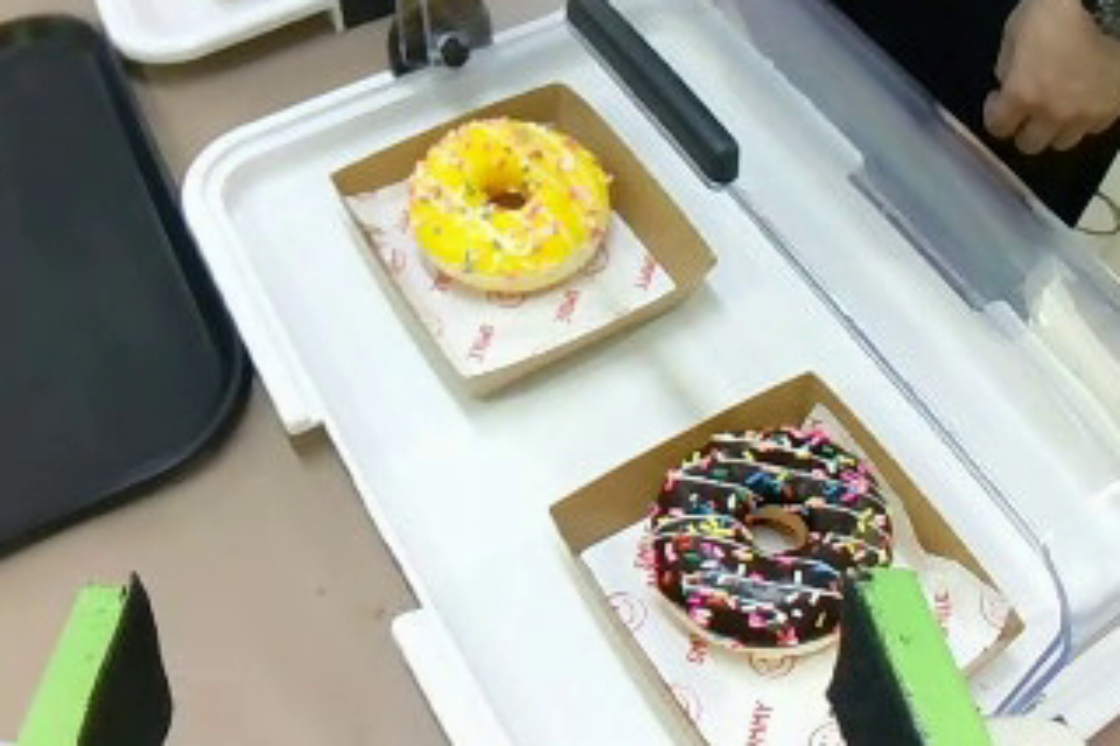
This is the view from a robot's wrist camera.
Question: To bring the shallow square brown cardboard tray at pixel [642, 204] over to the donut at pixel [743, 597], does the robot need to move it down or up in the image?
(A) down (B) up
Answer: A

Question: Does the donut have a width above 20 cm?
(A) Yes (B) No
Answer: B

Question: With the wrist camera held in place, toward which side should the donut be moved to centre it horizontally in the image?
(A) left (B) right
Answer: A

